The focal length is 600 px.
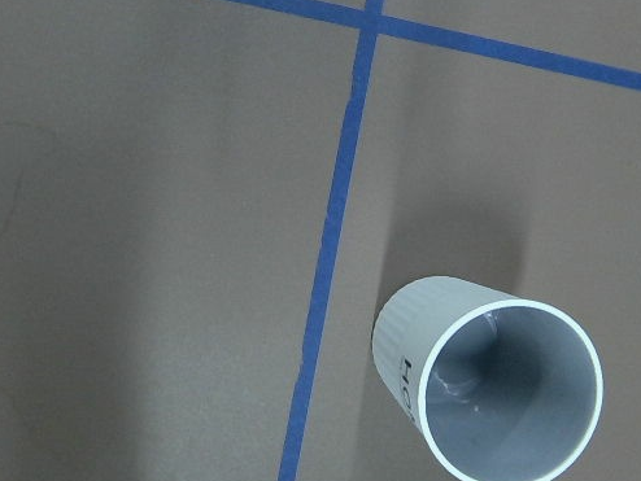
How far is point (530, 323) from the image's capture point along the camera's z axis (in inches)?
12.03

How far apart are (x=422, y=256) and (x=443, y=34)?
0.123m

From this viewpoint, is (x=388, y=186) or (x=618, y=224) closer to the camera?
(x=388, y=186)

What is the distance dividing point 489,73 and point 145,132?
0.191 metres

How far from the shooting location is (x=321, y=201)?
1.083 feet

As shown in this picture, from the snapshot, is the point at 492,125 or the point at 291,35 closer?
the point at 291,35

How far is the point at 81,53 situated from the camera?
304mm

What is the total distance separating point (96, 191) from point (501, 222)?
0.224 metres

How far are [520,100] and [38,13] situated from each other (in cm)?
26.2

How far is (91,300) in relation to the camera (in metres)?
0.316

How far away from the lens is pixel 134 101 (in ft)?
1.018

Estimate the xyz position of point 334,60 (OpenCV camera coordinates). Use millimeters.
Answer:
(7, -97, 324)

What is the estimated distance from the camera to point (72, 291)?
1.032ft

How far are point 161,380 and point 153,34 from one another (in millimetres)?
184

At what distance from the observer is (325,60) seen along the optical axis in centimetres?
32.3

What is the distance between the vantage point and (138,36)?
30.8 centimetres

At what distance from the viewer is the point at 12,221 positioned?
307 millimetres

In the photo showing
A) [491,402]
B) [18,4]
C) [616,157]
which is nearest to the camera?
[18,4]

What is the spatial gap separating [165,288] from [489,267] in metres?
0.183

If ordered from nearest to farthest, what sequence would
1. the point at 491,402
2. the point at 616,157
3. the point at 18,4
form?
1. the point at 18,4
2. the point at 491,402
3. the point at 616,157

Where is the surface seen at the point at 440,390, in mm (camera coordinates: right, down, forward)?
(69, 86, 347)

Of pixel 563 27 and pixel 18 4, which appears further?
pixel 563 27

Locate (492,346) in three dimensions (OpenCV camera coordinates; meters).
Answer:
(0.098, 0.061, 0.345)
